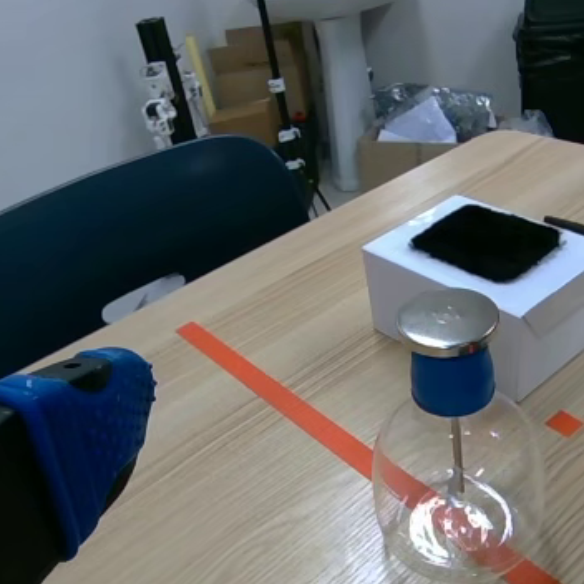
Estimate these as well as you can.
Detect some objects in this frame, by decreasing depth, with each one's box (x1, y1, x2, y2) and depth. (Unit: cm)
- cardboard box: [226, 22, 317, 100], 246.6 cm
- cardboard box: [207, 35, 310, 114], 244.2 cm
- cardboard box: [358, 129, 458, 192], 242.9 cm
- cardboard box: [209, 98, 279, 149], 236.2 cm
- clear plastic bag: [498, 110, 554, 138], 235.4 cm
- clear plastic bag: [373, 83, 496, 143], 231.8 cm
- clear glass bottle: [372, 289, 544, 582], 31.4 cm

